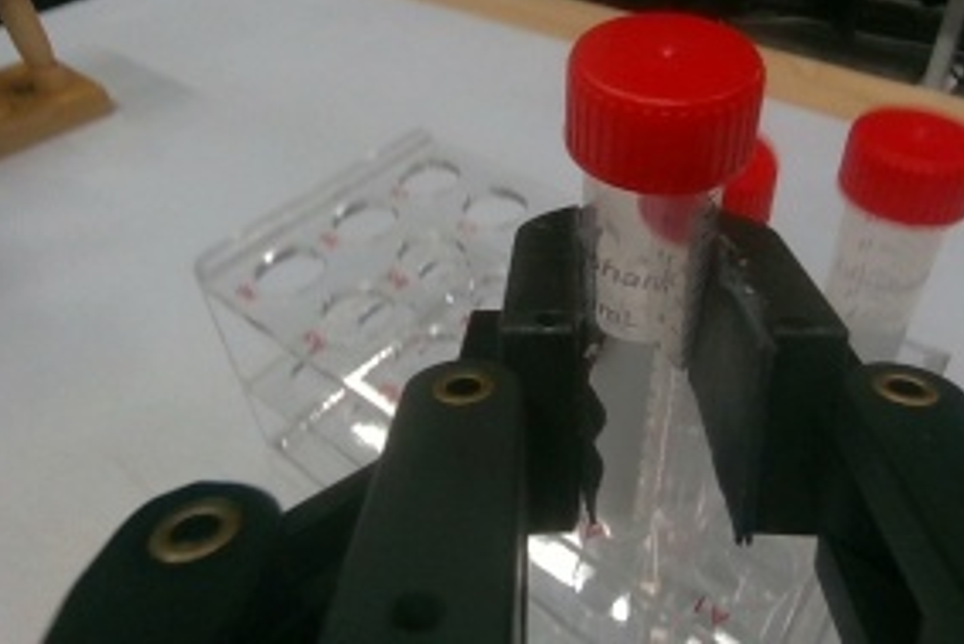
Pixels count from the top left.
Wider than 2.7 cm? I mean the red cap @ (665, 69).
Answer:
Nope.
